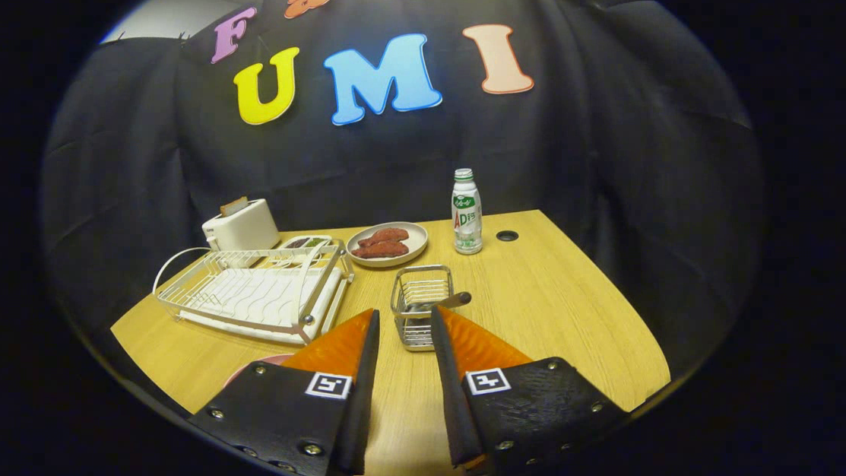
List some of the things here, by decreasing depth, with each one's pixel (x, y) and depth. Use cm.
- yellow letter: [251, 110]; 74.0 cm
- blue letter: [402, 61]; 62.8 cm
- white toaster: [253, 226]; 62.8 cm
- white round plate: [417, 241]; 61.1 cm
- orange letter: [504, 74]; 59.4 cm
- brown sausage: [386, 249]; 56.8 cm
- white green bottle: [466, 202]; 48.5 cm
- white dish rack: [291, 296]; 43.1 cm
- metal wire basket: [416, 289]; 41.8 cm

